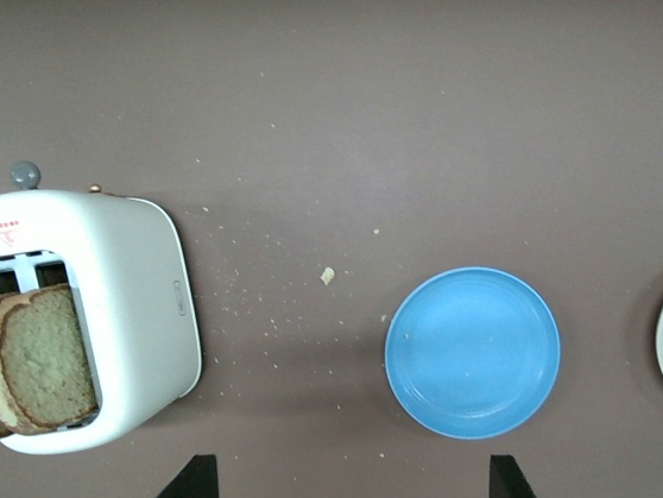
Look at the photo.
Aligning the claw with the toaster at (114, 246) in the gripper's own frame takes 22 centimetres left and 8 centimetres up.
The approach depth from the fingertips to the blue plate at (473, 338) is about 37 centimetres.
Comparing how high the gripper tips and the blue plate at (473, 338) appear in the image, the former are lower.
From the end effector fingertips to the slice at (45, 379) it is 33 centimetres.
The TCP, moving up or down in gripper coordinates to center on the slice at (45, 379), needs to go 3 centimetres down.
